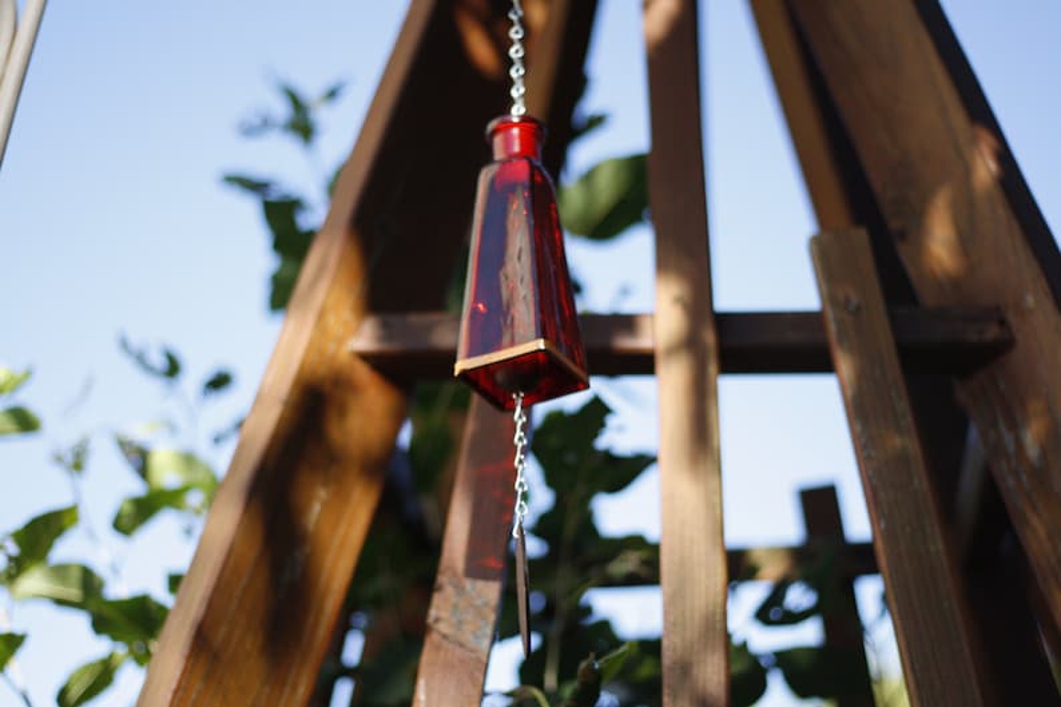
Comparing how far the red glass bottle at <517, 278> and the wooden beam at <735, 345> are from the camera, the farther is the wooden beam.
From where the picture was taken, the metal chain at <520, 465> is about 90.1 cm away.
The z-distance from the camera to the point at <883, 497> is 100.1 cm.
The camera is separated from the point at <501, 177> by 96.6 cm.
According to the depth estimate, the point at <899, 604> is 96.6 cm from the camera.
